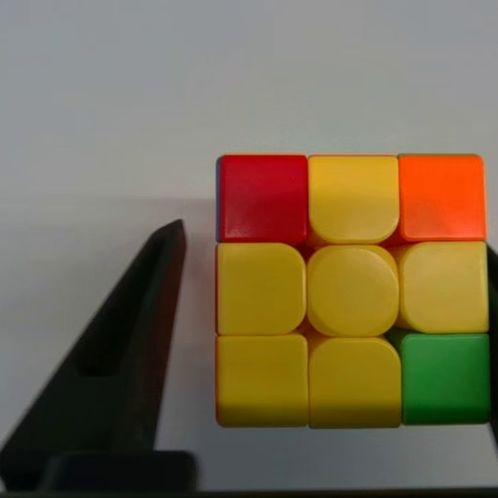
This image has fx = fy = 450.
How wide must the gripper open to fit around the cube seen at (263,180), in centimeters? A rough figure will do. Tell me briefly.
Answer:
Close to 2 cm.
